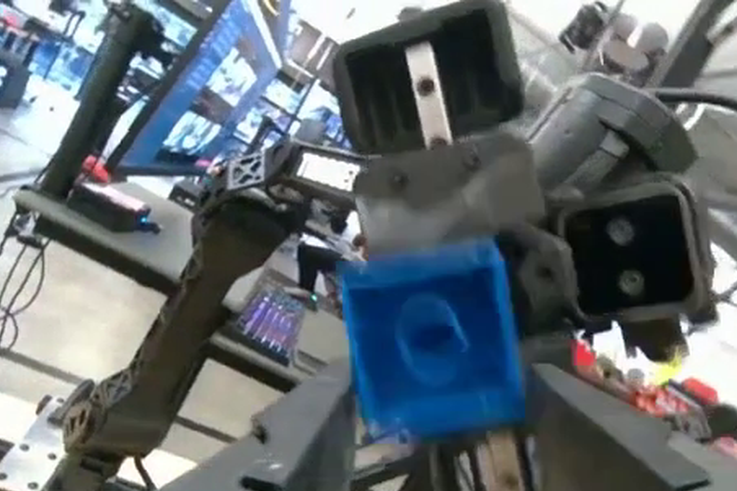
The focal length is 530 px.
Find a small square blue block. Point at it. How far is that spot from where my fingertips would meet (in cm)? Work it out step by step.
Where the fingertips would meet: pixel (448, 391), depth ≈ 11.0 cm
Small square blue block: pixel (429, 318), depth ≈ 10.4 cm
Ahead = object depth − fingertip depth = 10.4 − 11.0 = -0.6 cm
Right of the fingertips ≈ -0.4 cm
Down from the fingertips ≈ -1.5 cm
Total distance = √(ahead² + right² + down²) = √((-0.6)² + (-0.4)² + (-1.5)²) = 1.7 cm
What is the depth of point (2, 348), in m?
2.276
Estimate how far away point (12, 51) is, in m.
4.574
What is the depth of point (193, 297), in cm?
52.4
